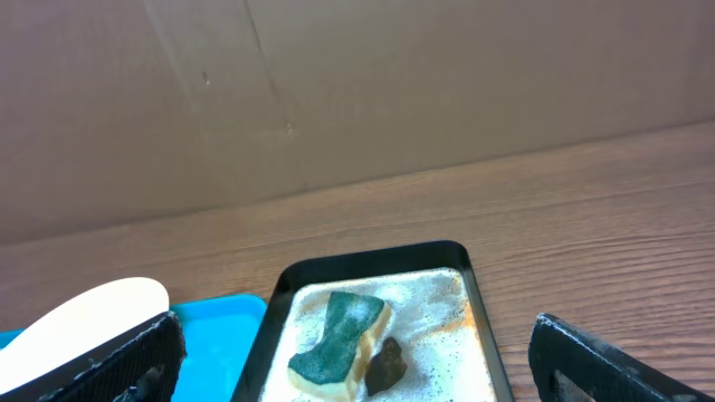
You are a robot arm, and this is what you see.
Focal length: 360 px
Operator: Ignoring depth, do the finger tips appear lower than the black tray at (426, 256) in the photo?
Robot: Yes.
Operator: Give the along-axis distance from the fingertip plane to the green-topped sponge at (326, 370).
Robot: About 11.6 cm.
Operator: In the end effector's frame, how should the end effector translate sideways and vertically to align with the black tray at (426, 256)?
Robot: 7.1 cm right and 13.2 cm down.
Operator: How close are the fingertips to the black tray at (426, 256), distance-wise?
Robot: About 28.0 cm.
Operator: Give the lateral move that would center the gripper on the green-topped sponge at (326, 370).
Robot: 2.1 cm left.
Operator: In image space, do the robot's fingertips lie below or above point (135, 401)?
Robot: Above.
